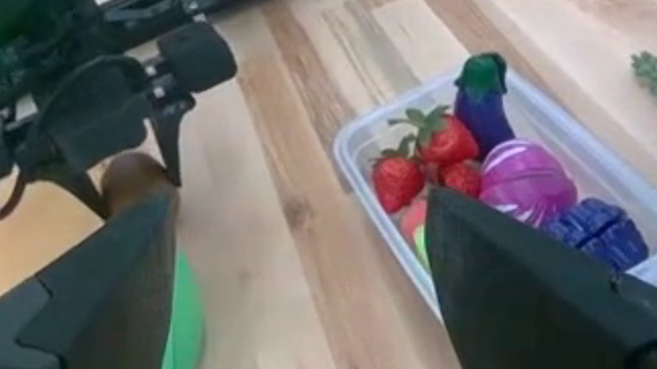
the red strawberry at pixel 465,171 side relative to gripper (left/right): right
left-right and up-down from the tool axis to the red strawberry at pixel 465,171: 12.2 centimeters to the right, 12.0 centimeters down
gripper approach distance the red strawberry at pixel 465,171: 25.6 centimeters
